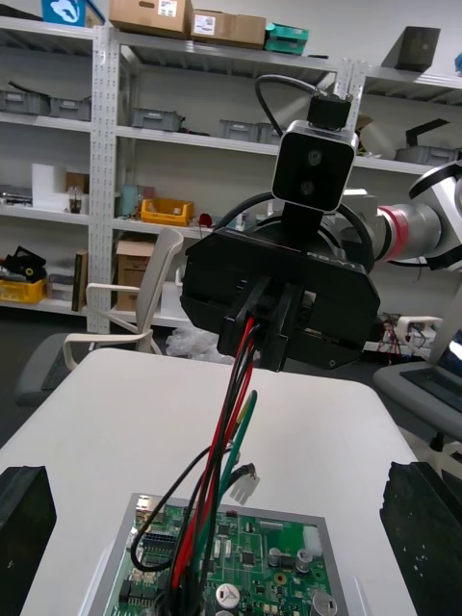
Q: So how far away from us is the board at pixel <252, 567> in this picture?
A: 0.316 m
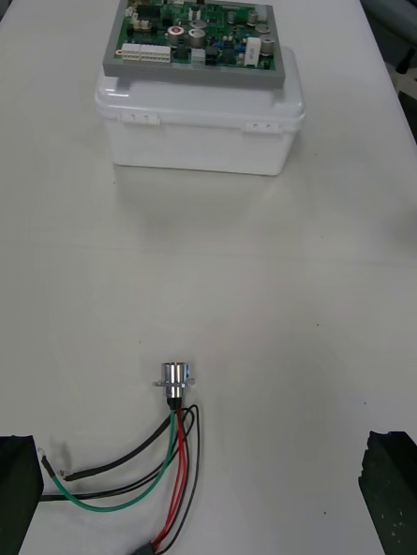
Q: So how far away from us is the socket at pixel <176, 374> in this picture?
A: 0.361 m
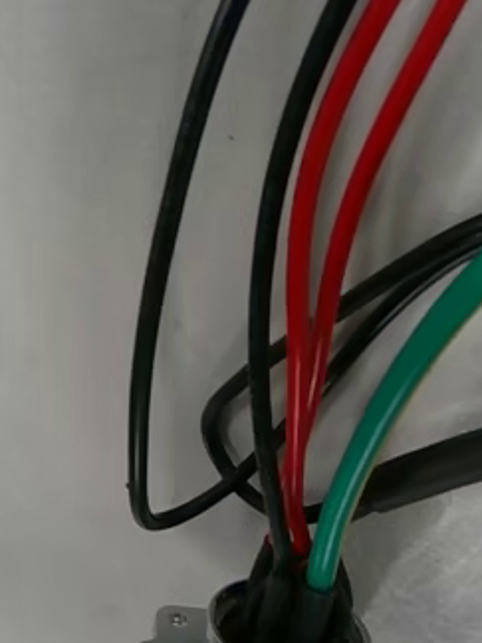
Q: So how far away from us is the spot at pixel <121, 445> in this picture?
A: 0.116 m
